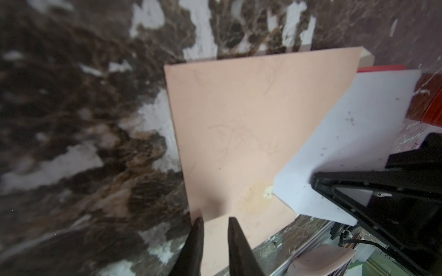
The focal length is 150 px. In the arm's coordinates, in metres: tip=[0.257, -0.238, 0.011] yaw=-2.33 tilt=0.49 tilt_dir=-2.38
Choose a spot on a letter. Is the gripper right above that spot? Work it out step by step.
Letter: at (358, 143)
Going straight down, the gripper lands at: (210, 219)
Gap right in the picture ≈ 0.108 m
Gap up in the picture ≈ 0.034 m
Picture right, in the arm's axes = (cos(yaw), sin(yaw)) = (cos(-2.33), sin(-2.33)) = (-0.688, -0.725)
Picture up, in the arm's axes = (-sin(yaw), cos(yaw)) = (0.725, -0.688)
Move = gap right × picture right + gap up × picture up = 0.108 × (-0.688, -0.725) + 0.034 × (0.725, -0.688) = (-0.050, -0.102) m
Goal = tip + move = (0.257, -0.238) + (-0.050, -0.102) = (0.207, -0.340) m
Distance to move = √((-0.050)² + (-0.102)²) = 0.114 m
Lined up (within 0.02 m)? 0.114 ≥ 0.02, so no
